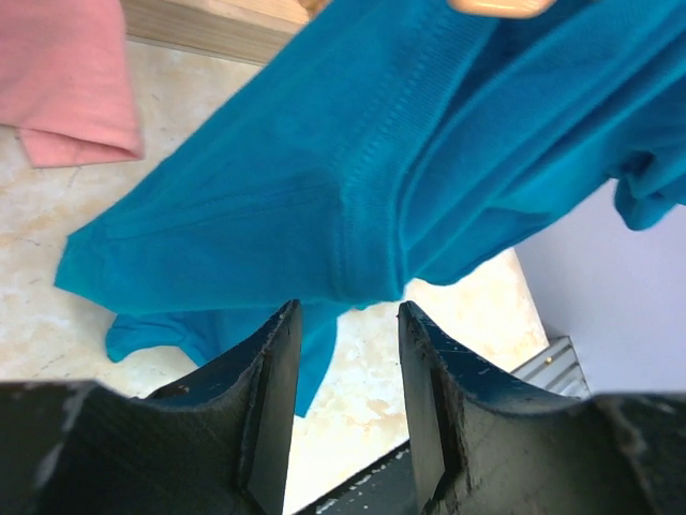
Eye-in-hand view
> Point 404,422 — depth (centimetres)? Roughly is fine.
42 cm
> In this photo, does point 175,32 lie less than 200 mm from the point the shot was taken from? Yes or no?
no
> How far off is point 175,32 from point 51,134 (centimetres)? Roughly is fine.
15 cm
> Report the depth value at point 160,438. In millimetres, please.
47 mm
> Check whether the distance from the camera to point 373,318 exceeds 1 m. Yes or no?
no
